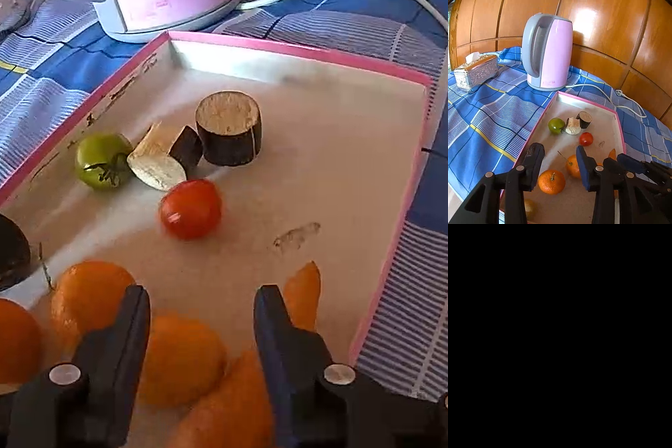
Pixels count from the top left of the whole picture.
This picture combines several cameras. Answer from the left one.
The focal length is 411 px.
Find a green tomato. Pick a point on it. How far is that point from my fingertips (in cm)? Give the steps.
Where the fingertips would meet: at (204, 299), depth ≈ 12.9 cm
Green tomato: at (99, 158), depth ≈ 20.6 cm
Ahead = object depth − fingertip depth = 20.6 − 12.9 = 7.7 cm
Right of the fingertips ≈ -5.3 cm
Down from the fingertips ≈ -5.1 cm
Straight-line distance = √(ahead² + right² + down²) = √(7.7² + (-5.3)² + (-5.1)²) = 10.6 cm
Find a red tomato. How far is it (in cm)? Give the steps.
Location: (189, 210)
Edges: (158, 210), (223, 210)
Size in the image = 223 − 158 = 65 px
Real size ≈ 2.9 cm
Distance from the camera = focal length × real size ÷ size in the image = 411 × 2.9 ÷ 65 = 18.3 cm
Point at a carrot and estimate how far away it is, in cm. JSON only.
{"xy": [219, 435], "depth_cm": 11.1}
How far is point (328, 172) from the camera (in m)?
0.204
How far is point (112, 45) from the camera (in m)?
0.351
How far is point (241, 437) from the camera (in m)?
0.111
